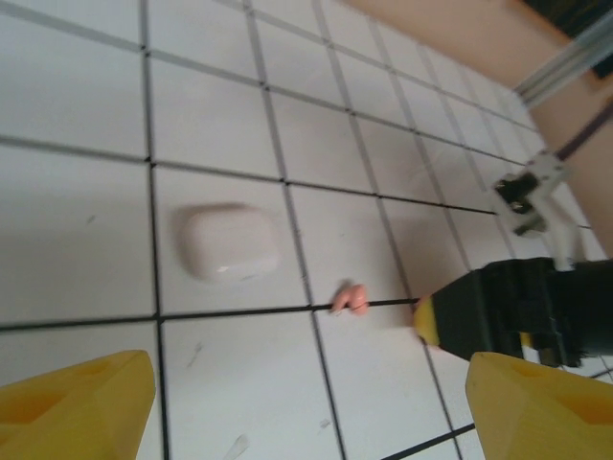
Is the distance from the camera to point (x=83, y=352) greater than the distance to the rounded white plastic charging case near (x=231, y=242)?
Options: No | Yes
Answer: No
camera to point (x=517, y=53) distance pls
Options: 672 mm | 2478 mm | 1038 mm | 1604 mm
Answer: 672 mm
Which is the more distant of point (x=377, y=280) and point (x=19, y=191)?
Options: point (x=377, y=280) | point (x=19, y=191)
Answer: point (x=377, y=280)
In the actual world, point (x=563, y=124) is how far from the rounded white plastic charging case near (x=231, y=242)?
Options: 1420 mm | 763 mm
Answer: 763 mm
Can you tell how far point (x=278, y=82) is from the camera?
Options: 582 mm | 207 mm | 976 mm | 347 mm
Answer: 347 mm
Which object has the greater depth, point (x=563, y=124) or point (x=444, y=120)?
Options: point (x=444, y=120) | point (x=563, y=124)
Answer: point (x=563, y=124)
I'd like to know the distance between point (x=377, y=280) and point (x=83, y=352).
Options: 206 mm | 99 mm
Answer: 206 mm
